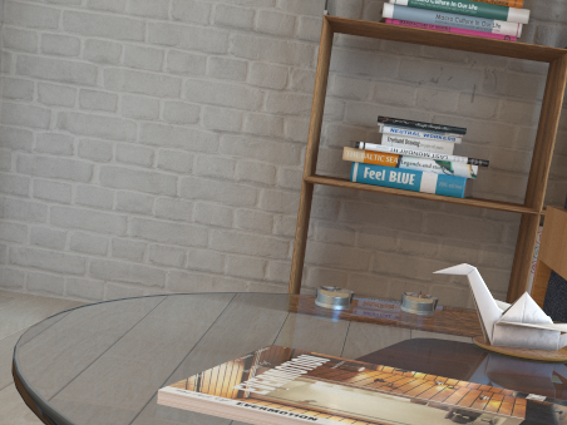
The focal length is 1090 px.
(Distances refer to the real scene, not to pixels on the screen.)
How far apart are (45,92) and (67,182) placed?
0.28m

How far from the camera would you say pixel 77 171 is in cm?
360

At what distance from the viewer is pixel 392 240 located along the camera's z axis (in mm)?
3511

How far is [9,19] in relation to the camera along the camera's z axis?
11.8 feet

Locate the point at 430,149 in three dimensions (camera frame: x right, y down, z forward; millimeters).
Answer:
(422, -173, 3224)

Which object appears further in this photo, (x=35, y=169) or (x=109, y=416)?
(x=35, y=169)

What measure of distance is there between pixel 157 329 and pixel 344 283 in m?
2.47

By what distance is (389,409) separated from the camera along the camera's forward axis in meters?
0.82

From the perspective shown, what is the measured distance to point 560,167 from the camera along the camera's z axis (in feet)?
11.3

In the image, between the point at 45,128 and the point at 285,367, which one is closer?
the point at 285,367

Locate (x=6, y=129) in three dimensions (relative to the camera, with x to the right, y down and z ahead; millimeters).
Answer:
(-867, -246, 3619)

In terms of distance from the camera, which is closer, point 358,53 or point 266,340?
point 266,340

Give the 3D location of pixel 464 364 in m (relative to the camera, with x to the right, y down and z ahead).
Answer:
(0.19, 0.15, 1.11)

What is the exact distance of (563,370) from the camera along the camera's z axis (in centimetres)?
115

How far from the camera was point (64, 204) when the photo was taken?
361 centimetres

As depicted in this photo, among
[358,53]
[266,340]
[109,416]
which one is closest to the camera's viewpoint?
[109,416]

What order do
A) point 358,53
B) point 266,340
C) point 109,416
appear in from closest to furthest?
point 109,416 → point 266,340 → point 358,53

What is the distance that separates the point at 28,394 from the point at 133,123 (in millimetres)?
2830

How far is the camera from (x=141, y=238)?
360 centimetres

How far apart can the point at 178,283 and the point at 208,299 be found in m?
2.28

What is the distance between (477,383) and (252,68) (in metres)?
2.59

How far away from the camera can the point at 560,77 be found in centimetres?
307

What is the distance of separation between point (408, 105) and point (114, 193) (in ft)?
3.15
